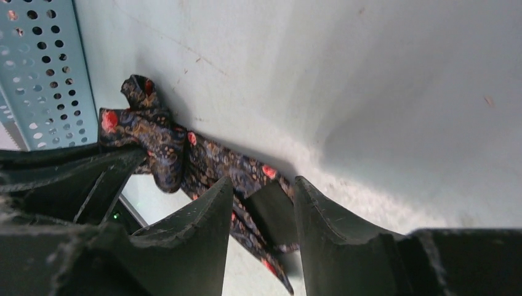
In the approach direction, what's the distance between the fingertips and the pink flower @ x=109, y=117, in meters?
0.074 meters
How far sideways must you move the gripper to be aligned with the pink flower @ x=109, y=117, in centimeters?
left: 12.4 centimeters
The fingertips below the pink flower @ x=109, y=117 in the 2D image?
yes
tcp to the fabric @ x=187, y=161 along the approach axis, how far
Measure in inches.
2.3 inches
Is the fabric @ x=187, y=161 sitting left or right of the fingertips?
left
